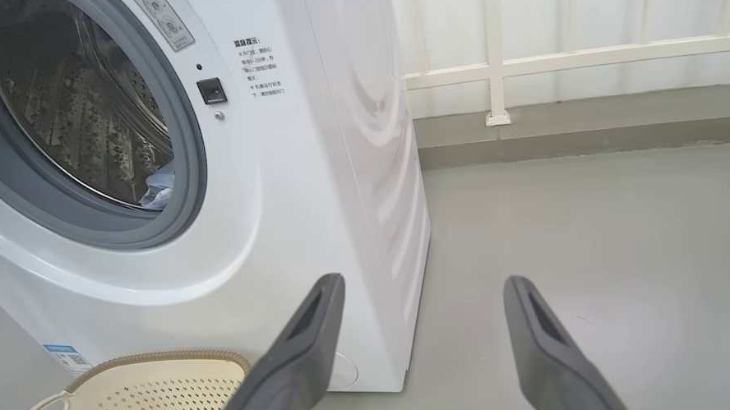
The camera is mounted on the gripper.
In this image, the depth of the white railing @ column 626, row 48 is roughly 94.6 centimetres.
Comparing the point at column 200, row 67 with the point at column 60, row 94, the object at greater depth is the point at column 60, row 94.
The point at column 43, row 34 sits 59.0 centimetres from the camera.
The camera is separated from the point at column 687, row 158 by 86.0 centimetres.
